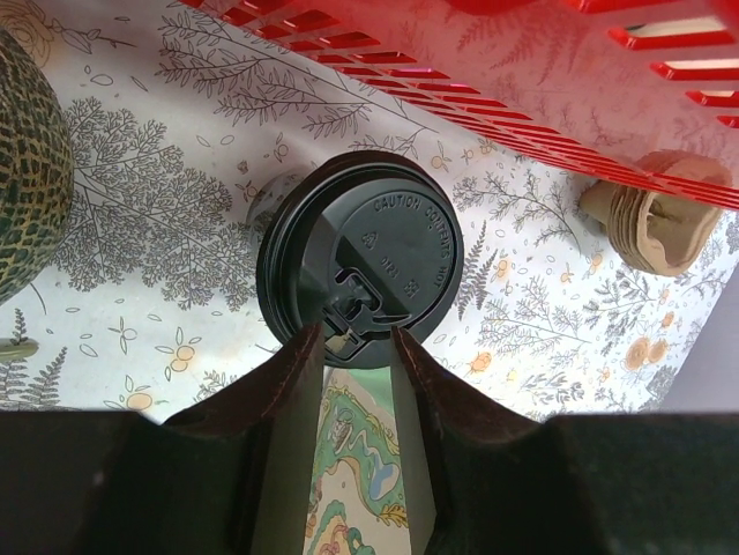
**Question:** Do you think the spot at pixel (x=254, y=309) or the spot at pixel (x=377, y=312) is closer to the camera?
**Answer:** spot at pixel (x=377, y=312)

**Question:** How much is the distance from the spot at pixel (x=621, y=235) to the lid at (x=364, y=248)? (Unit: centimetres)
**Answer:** 24.9

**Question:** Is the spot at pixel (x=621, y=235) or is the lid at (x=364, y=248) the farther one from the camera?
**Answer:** spot at pixel (x=621, y=235)

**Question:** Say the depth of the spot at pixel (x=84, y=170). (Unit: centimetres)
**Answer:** 20.9

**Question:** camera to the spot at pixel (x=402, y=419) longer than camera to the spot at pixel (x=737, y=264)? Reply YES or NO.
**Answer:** NO

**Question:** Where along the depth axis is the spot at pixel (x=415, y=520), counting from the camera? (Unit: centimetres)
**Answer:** 8.0

